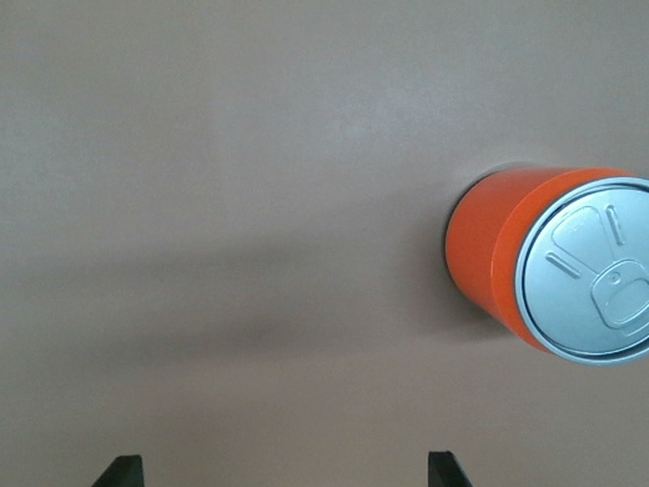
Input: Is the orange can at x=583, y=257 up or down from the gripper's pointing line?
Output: up
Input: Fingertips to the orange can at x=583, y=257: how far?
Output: 340mm
